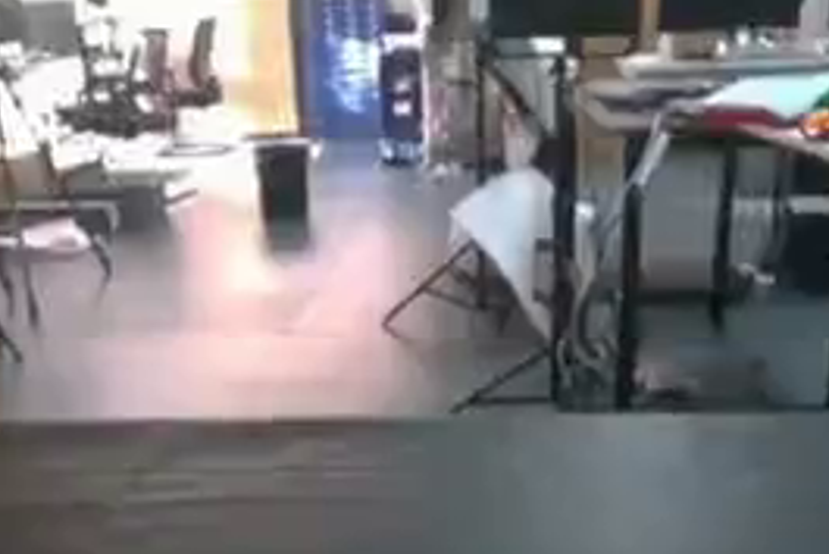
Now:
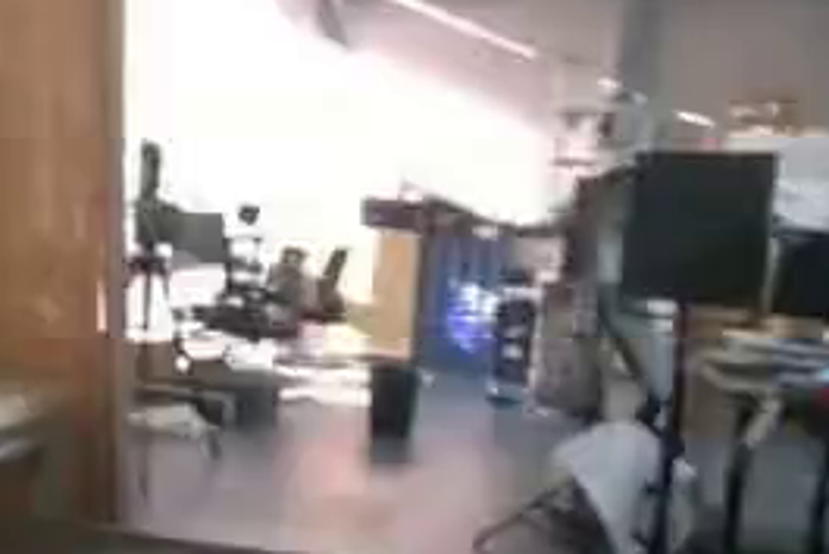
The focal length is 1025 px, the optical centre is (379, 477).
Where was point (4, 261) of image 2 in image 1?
out of view
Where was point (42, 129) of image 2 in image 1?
out of view
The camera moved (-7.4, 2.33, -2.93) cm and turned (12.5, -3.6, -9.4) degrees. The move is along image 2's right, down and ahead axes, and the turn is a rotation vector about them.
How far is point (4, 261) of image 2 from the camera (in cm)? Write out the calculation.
Match in image 1: out of view, so can't triangulate
Depth ~ 149.0 cm
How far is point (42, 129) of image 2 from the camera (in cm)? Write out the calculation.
Match in image 1: out of view, so can't triangulate
Depth ~ 144.1 cm
